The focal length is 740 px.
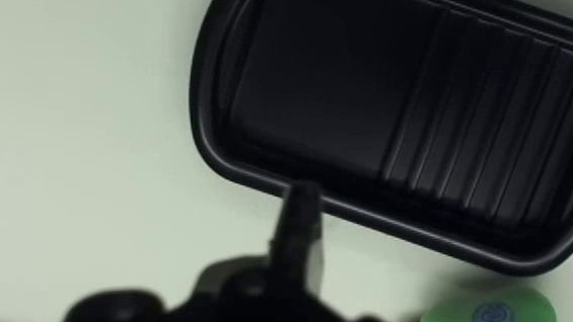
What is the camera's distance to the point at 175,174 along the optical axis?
19.31 inches

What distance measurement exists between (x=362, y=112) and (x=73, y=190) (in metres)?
0.20

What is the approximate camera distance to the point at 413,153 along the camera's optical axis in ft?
1.51

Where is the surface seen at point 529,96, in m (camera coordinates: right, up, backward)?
(0.149, 0.039, -0.441)

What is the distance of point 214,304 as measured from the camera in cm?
11.7

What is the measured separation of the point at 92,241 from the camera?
0.51 meters

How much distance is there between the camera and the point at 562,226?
0.43 meters

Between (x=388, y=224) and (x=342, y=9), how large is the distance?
0.443 feet

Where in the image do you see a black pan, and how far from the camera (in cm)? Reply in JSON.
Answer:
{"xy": [321, 81], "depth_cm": 46.2}

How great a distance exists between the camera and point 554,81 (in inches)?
17.19

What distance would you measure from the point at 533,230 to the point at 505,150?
0.05 meters

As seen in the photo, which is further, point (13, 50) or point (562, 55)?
point (13, 50)

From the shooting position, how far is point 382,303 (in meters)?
0.48

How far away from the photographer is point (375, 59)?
0.45 m

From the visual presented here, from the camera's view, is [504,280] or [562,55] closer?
[562,55]

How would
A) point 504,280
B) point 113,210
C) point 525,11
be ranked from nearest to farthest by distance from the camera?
1. point 525,11
2. point 504,280
3. point 113,210

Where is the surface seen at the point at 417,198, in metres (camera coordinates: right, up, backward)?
(0.083, -0.024, -0.466)

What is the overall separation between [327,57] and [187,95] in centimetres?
9.3
